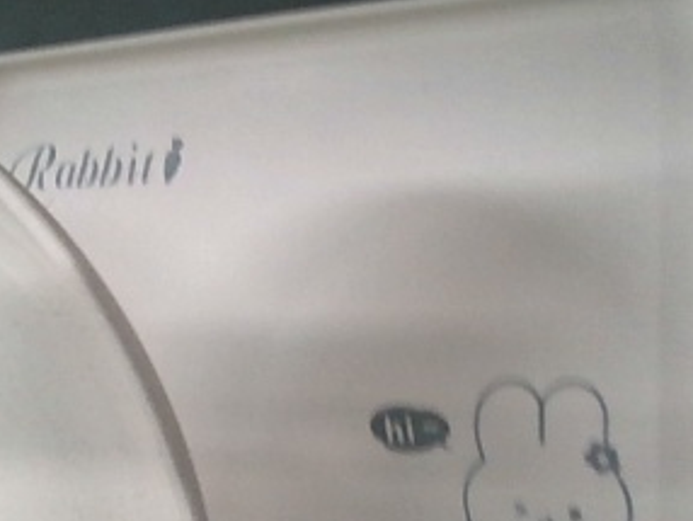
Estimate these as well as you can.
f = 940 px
**Question:** Camera-to-point [558, 178] range? Roughly is fine.
**Answer:** Point [558, 178] sits about 29 centimeters away.

**Question:** Can you tell how far point [13, 119] is from the camera? Roughly is fine.
**Answer:** I'd say 36 centimeters.

**Question:** distance from camera to point [144, 25]? Roughly is fine.
**Answer:** Depth: 34 centimeters.

**Question:** Next: point [604, 32] or point [202, 42], which is closer to the camera?
**Answer:** The closer one is point [604, 32].

**Question:** Estimate how far point [604, 32] lies from point [558, 178] in the physical scene. Roughly is fine.
**Answer:** approx 4 centimeters

**Question:** In this picture, how far from the camera is point [192, 27]? Roughly is fine.
**Answer:** 33 centimeters from the camera.

**Question:** Give me the range from the camera to point [318, 277]. Roughly is fine.
**Answer:** Estimated at 32 centimeters.

